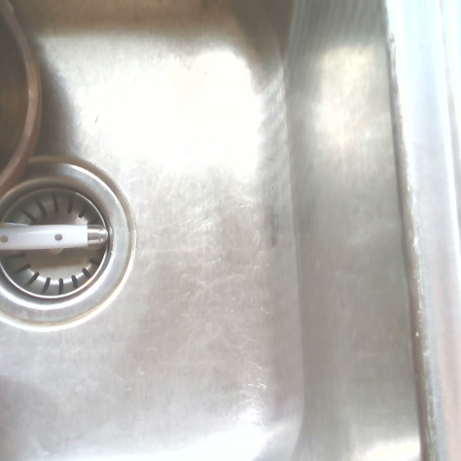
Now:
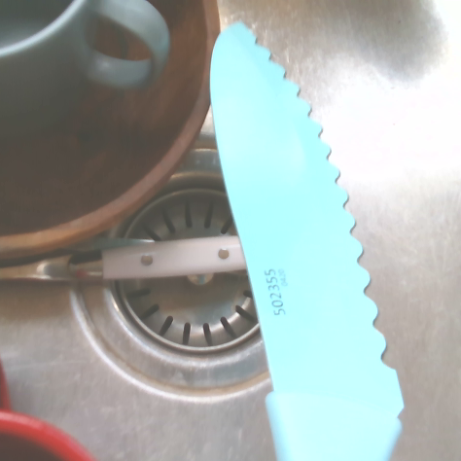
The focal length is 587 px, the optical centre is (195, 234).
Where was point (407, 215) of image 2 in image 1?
[190, 217]
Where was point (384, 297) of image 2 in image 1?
[166, 272]
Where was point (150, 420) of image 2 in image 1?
[2, 339]
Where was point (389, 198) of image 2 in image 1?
[179, 205]
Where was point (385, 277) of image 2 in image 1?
[167, 259]
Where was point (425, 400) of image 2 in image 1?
[180, 340]
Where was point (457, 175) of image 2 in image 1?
[229, 191]
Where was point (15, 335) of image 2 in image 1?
out of view
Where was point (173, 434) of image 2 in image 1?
[16, 349]
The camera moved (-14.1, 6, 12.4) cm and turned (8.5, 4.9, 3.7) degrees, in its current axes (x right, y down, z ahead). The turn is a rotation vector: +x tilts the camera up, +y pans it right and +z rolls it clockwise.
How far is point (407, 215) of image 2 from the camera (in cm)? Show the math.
Match in image 1: (190, 217)
Lens distortion: small
Corrected for the turn = (190, 217) rotated by (-8.5, -4.9, -3.7) degrees = (141, 307)
Parallax in x = 141 - 407 = -266 px
Pixels from centre = 141 - 195 = -54 px
Depth = (focal length * move right - pixels from centre * move ahead) / parallax = (587 * (-14.1) - (-54) * 12.4) / (-266) = (-8276.7 - (-669.6)) / (-266) = -7607.1 / (-266) = 28.6 cm
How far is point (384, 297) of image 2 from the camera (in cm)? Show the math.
Match in image 1: (166, 272)
Lens distortion: small
Corrected for the turn = (166, 272) rotated by (-8.5, -4.9, -3.7) degrees = (120, 365)
Parallax in x = 120 - 384 = -264 px
Pixels from centre = 120 - 195 = -75 px
Depth = (focal length * move right - pixels from centre * move ahead) / parallax = (587 * (-14.1) - (-75) * 12.4) / (-264) = (-8276.7 - (-930)) / (-264) = -7346.7 / (-264) = 27.8 cm
